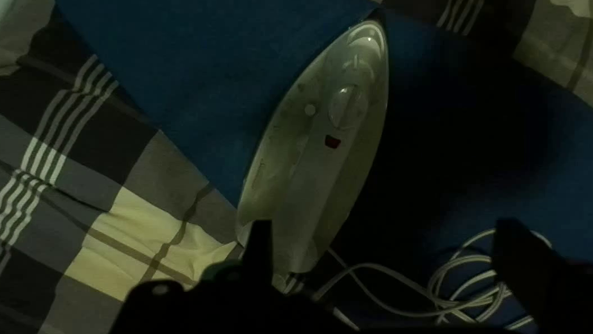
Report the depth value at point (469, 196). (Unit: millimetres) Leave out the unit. 438
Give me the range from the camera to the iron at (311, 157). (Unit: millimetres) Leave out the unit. 412
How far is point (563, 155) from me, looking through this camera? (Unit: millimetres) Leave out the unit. 427
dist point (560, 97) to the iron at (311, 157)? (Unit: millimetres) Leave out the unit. 263
